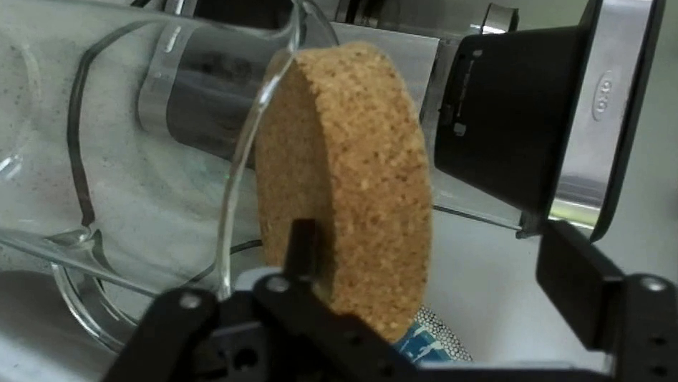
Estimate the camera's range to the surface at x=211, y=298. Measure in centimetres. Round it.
11 centimetres

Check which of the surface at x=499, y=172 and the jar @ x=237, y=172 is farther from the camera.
The surface at x=499, y=172

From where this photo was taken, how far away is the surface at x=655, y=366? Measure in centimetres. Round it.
9 centimetres

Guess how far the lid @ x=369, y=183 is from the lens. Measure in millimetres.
147 millimetres

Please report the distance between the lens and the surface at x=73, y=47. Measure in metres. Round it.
0.33 metres

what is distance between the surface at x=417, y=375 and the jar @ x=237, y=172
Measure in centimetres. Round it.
9 centimetres

